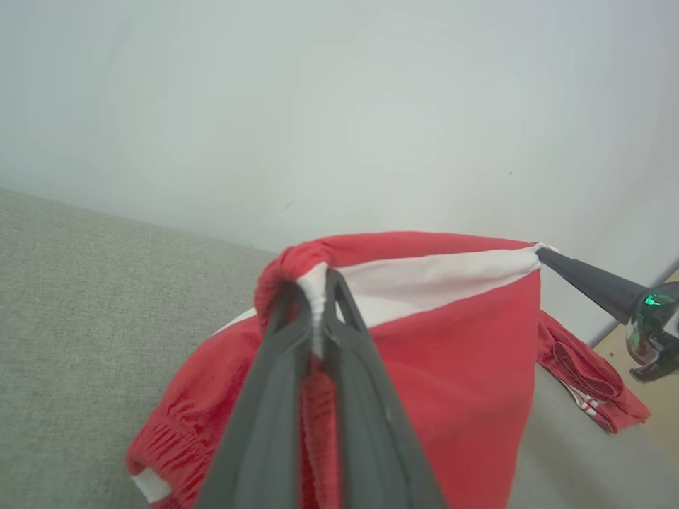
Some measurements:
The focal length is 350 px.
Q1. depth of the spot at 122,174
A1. 435 millimeters

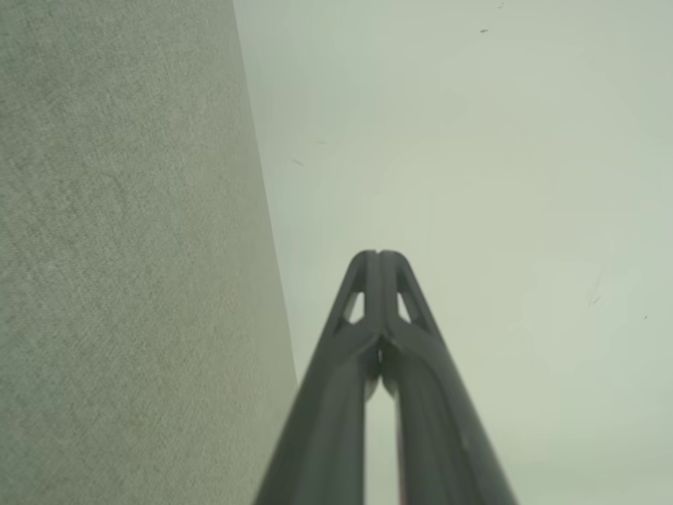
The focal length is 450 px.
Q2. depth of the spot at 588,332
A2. 648 millimeters

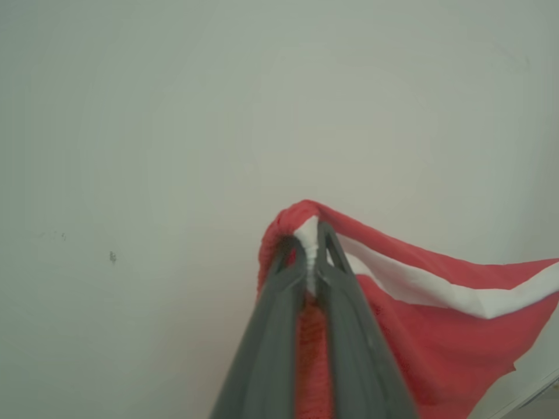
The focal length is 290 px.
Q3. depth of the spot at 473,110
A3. 386 millimeters

